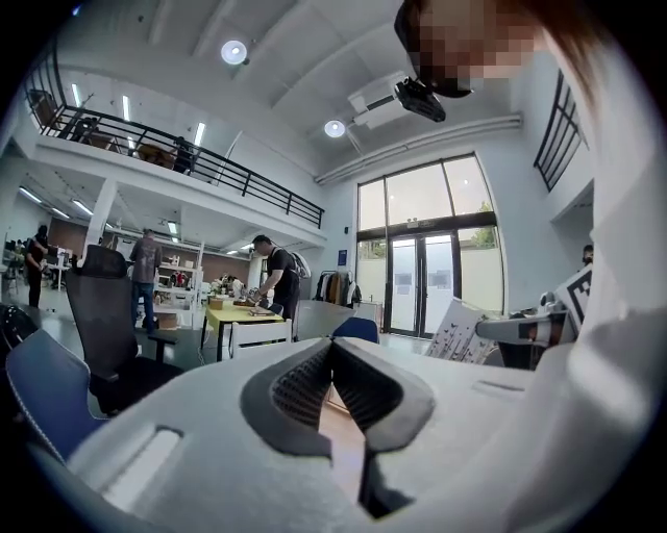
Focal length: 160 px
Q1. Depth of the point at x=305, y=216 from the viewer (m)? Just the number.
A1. 4.81

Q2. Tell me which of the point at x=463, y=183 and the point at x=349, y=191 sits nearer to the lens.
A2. point at x=463, y=183

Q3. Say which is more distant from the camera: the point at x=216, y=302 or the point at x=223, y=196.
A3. point at x=223, y=196

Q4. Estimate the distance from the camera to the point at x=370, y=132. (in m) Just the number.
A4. 3.86

